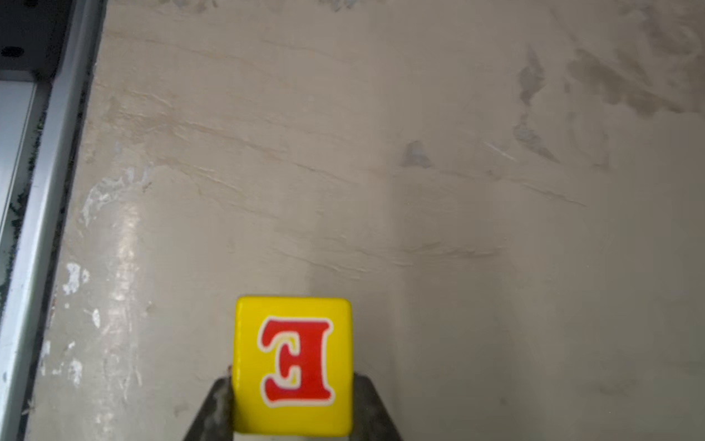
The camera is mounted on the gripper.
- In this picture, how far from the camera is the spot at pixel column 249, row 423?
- It's 0.087 metres away.
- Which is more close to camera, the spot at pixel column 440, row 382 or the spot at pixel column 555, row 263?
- Going with the spot at pixel column 440, row 382.
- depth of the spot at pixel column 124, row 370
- It's roughly 0.151 metres from the lens.
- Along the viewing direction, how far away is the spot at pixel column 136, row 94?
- I'd say 0.181 metres.
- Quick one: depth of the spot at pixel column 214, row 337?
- 0.163 metres, roughly.
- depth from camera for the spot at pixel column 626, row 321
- About 0.216 metres from the camera.
